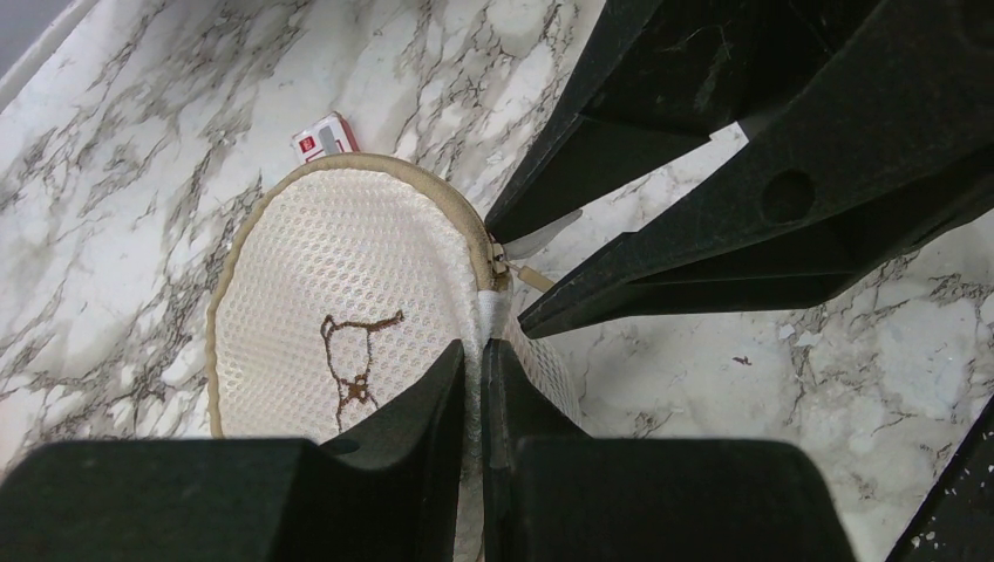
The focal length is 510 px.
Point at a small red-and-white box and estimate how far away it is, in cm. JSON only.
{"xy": [326, 139], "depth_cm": 33.5}
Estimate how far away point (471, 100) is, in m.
0.334
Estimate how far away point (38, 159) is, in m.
0.423
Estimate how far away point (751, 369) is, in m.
0.253
